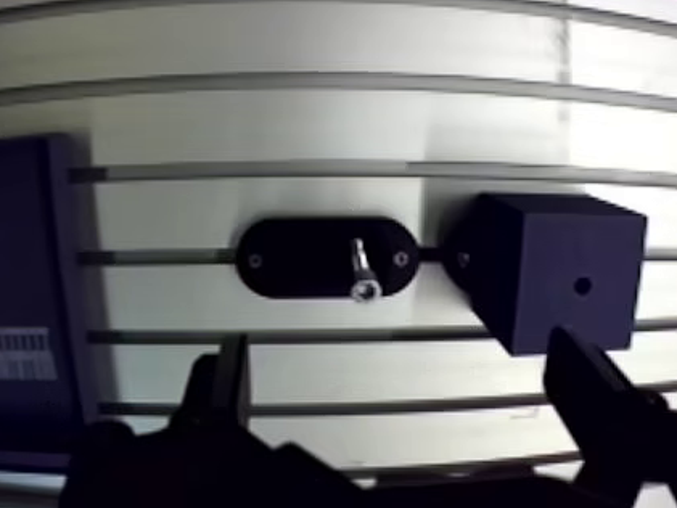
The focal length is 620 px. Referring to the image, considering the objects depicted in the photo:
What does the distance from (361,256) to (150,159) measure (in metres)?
0.130

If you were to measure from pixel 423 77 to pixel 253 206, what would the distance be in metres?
0.123

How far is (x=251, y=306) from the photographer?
0.360m

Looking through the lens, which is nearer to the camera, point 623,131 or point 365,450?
point 623,131

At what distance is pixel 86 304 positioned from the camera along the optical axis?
34.7 centimetres

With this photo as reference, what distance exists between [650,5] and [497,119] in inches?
5.36

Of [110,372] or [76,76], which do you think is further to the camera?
[110,372]

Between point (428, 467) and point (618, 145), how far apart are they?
0.803 feet

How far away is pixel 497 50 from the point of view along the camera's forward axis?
337 millimetres

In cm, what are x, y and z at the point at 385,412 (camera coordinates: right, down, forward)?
(3.1, 10.1, 38.7)

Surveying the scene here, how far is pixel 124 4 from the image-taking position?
0.316 meters

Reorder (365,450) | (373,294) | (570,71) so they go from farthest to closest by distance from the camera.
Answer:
(365,450), (570,71), (373,294)

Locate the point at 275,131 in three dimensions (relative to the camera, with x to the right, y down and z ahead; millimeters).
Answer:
(-34, -68, 338)

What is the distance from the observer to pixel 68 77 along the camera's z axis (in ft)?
1.044

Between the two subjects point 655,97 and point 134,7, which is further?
point 655,97

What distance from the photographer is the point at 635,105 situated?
357mm

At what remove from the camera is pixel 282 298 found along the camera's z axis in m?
0.345

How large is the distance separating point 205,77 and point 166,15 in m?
0.043

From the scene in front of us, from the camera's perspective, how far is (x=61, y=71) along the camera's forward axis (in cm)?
31.7

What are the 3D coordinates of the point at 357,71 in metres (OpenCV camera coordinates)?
(0.012, -0.101, 0.333)

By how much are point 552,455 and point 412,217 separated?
0.678 feet

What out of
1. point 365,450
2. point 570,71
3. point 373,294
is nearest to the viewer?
point 373,294

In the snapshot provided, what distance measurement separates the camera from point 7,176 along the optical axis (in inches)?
12.72
